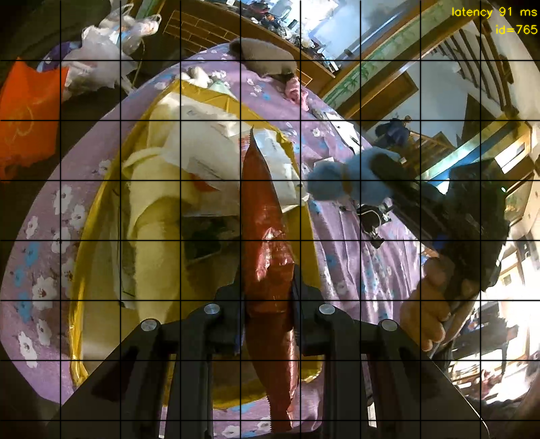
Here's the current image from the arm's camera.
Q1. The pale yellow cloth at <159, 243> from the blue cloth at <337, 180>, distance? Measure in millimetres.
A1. ~140 mm

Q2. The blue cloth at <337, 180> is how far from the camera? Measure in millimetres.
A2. That's 163 mm.

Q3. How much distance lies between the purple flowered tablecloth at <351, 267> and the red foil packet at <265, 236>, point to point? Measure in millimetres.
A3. About 261 mm, straight-line.

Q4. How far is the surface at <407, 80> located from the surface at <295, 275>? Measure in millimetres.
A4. Estimated: 5249 mm.

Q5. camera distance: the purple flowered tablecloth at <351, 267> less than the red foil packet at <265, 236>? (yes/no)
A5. no

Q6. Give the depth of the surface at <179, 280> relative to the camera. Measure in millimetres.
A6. Approximately 104 mm.

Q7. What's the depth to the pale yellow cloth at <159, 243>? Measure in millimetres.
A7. 103 mm, roughly.

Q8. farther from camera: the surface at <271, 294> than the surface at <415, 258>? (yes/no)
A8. no

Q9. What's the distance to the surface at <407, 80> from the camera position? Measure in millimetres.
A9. It's 3010 mm away.

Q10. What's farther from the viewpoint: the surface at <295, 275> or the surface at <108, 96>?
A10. Probably the surface at <108, 96>.

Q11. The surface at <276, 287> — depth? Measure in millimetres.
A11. Approximately 92 mm.

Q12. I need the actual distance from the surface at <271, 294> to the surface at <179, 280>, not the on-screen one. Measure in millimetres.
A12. It's about 52 mm.

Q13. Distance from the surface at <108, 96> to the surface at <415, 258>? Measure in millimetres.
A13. Just about 1274 mm.

